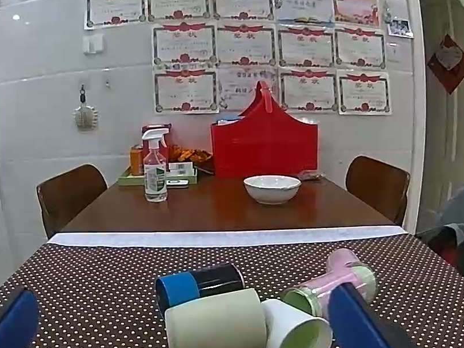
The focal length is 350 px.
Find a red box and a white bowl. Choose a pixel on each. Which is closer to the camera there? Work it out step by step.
Red box: pixel (266, 143), depth ≈ 131.0 cm
White bowl: pixel (270, 189), depth ≈ 94.8 cm
Depths: 94.8 < 131.0
Closer to the camera: white bowl
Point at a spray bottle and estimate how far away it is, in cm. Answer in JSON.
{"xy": [155, 166], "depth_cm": 104.3}
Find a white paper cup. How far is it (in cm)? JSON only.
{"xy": [298, 344], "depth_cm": 36.2}
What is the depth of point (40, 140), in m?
1.568
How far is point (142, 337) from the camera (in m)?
0.425
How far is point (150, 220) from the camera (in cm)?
88.2
